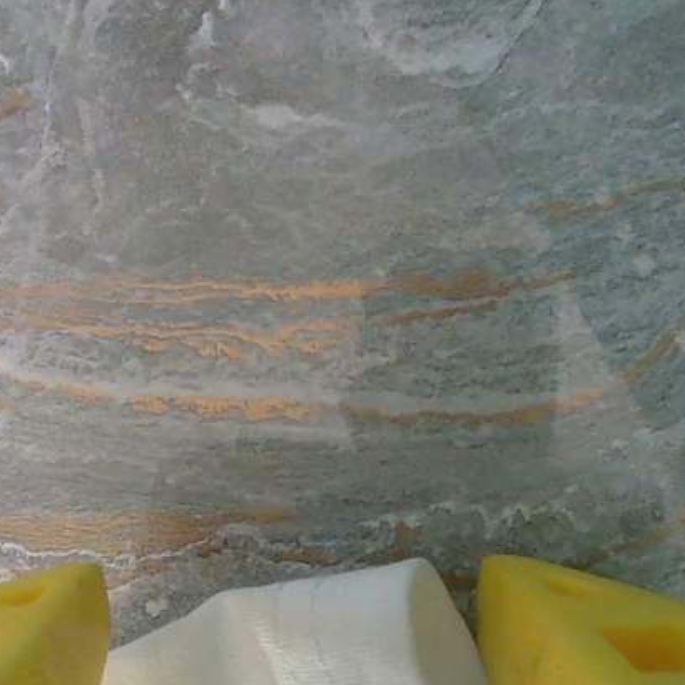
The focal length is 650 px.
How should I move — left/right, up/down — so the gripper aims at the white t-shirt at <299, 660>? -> 1 millimetre to the right; 2 millimetres down.
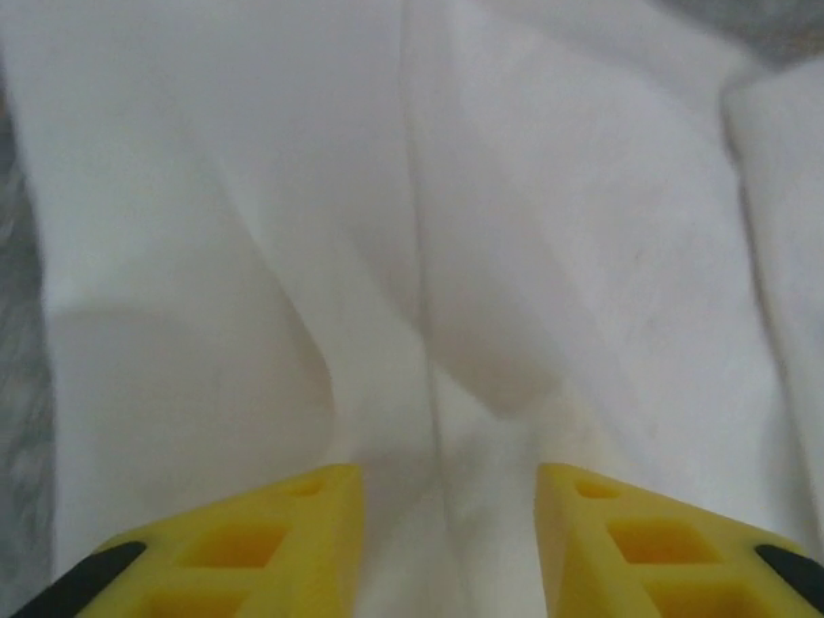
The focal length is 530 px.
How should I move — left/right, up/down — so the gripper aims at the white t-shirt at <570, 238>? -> 28 millimetres to the right; 30 millimetres up.
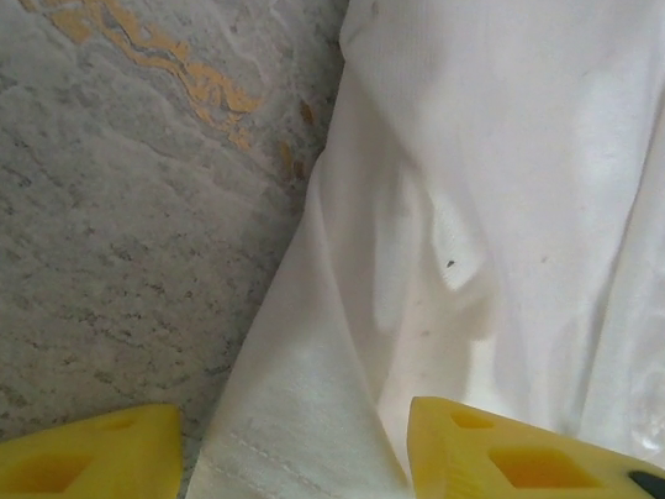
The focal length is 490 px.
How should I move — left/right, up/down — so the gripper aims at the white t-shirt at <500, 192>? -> 52 millimetres to the right; 31 millimetres up.
